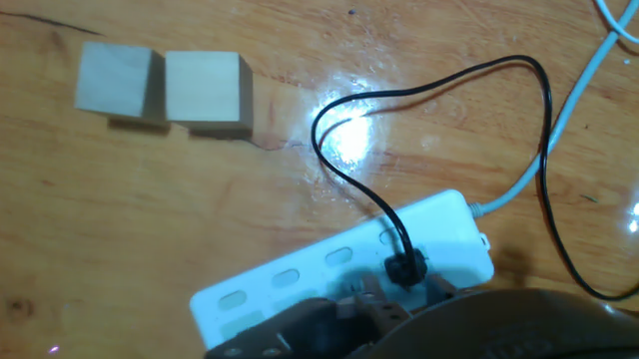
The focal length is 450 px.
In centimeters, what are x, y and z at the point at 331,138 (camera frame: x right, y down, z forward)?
(0.5, -3.5, 36.2)

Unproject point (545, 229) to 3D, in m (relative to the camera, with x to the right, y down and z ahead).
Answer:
(0.172, 0.038, 0.354)

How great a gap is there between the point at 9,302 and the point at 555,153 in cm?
45.6

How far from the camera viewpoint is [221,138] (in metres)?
0.365

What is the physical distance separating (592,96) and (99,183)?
0.398m

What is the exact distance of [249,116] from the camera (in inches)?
13.65

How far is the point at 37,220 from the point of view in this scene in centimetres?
37.0

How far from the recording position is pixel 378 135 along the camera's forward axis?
1.182 ft

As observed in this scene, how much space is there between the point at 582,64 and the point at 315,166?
224 millimetres

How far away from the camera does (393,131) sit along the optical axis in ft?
1.180

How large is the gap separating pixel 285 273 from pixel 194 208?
0.316 feet

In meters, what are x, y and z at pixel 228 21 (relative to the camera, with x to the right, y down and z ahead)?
(-0.079, -0.129, 0.365)

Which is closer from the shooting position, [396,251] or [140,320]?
[396,251]

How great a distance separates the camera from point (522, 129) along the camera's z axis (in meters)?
0.356

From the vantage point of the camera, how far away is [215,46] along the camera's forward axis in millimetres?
365

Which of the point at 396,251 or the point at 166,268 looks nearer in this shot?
the point at 396,251

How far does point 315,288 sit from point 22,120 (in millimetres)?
276

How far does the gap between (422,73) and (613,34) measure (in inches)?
5.83

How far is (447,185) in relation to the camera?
0.358 meters

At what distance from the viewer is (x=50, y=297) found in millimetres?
369

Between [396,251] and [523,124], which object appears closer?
[396,251]
